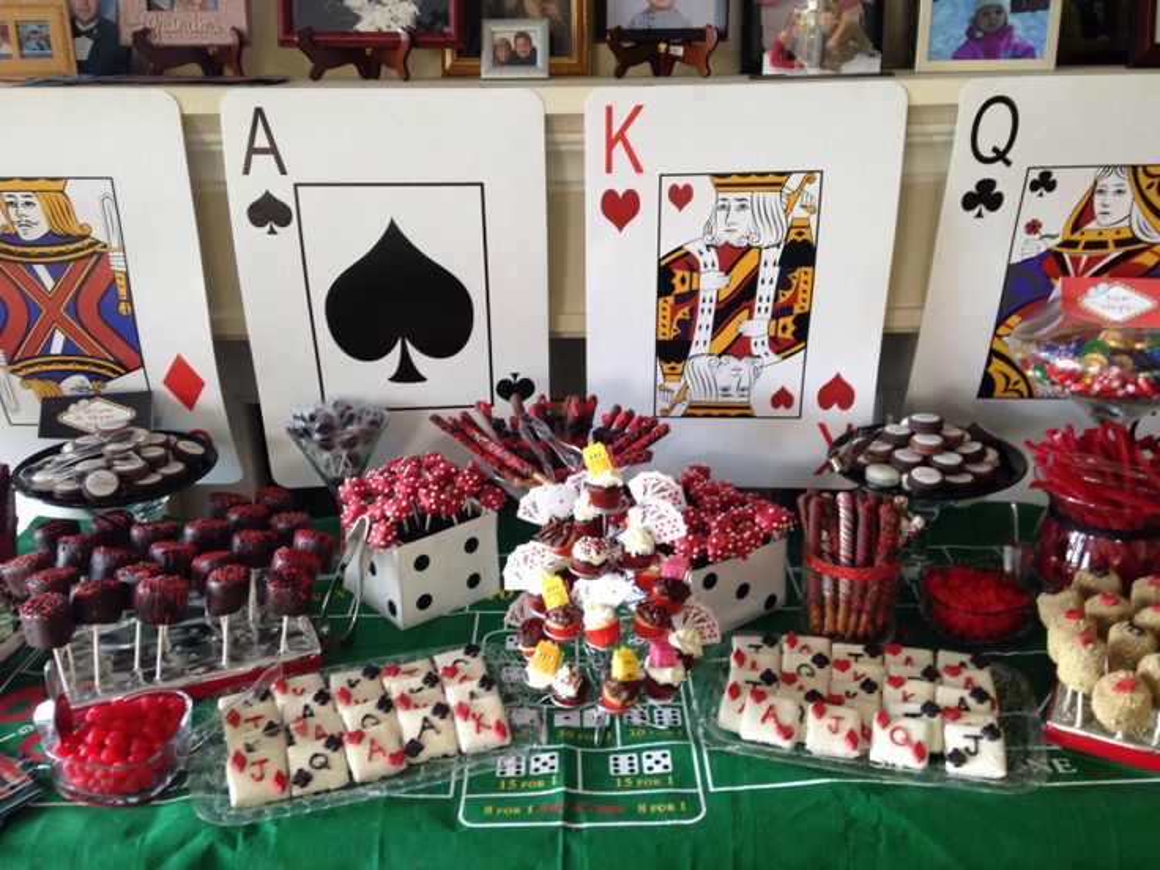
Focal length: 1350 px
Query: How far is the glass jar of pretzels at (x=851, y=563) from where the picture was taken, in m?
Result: Looks like 1.531 metres.
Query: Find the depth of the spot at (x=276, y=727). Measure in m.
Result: 1.441 metres from the camera.
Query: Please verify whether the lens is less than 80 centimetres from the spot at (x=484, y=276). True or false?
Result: False.
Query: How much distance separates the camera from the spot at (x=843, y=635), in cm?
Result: 157.6 centimetres, roughly.
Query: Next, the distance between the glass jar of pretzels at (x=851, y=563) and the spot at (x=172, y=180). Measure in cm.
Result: Roughly 97.1 centimetres in a straight line.
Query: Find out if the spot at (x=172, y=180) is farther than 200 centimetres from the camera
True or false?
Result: False.
